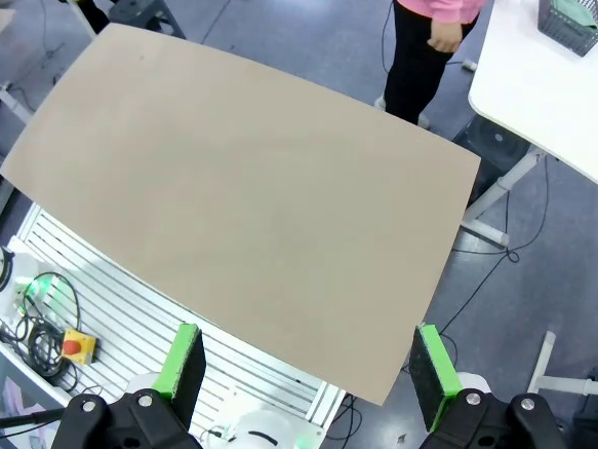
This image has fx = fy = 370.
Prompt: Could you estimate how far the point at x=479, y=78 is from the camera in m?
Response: 0.88 m

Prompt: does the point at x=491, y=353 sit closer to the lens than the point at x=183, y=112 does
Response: no

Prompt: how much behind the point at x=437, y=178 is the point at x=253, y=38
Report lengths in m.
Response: 1.27 m

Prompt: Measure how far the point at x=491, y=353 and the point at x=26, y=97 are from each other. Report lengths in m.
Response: 3.29 m

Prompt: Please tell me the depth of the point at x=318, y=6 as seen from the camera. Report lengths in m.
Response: 2.13 m

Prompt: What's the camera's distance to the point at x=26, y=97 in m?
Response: 2.06 m

